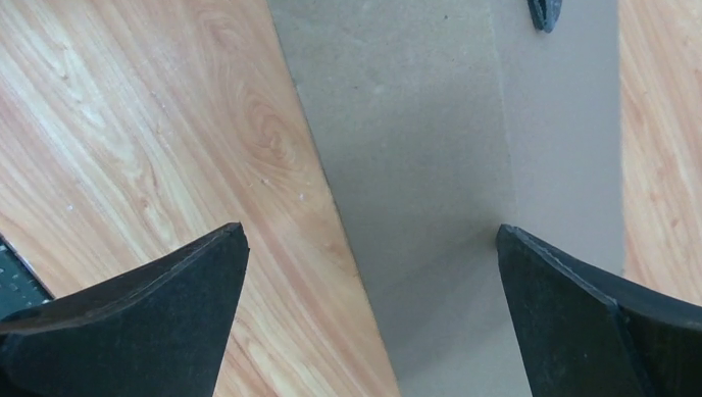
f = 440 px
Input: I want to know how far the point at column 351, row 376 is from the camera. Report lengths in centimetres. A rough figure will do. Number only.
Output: 34
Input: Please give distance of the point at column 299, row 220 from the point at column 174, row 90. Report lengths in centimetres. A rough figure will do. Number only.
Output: 12
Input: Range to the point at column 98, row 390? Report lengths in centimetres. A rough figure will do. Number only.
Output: 7
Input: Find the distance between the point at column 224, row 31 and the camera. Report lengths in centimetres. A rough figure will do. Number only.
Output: 29
